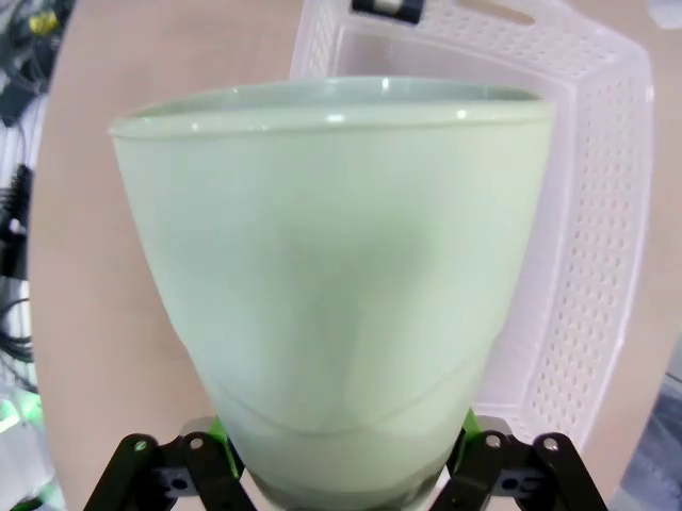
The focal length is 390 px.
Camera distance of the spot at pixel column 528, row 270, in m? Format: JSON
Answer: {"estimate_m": 0.257}
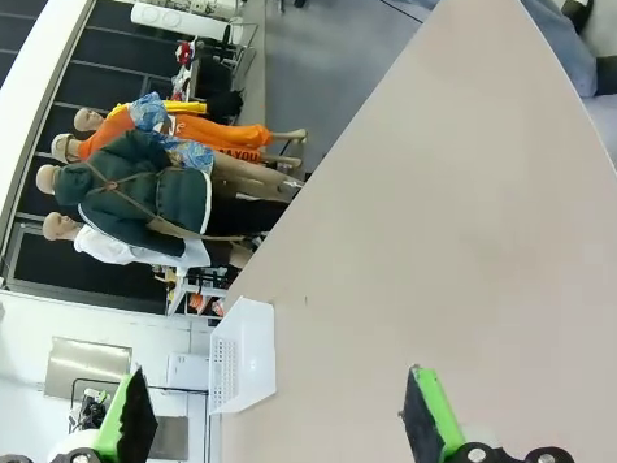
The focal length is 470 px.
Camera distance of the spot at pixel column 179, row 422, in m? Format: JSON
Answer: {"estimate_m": 4.055}
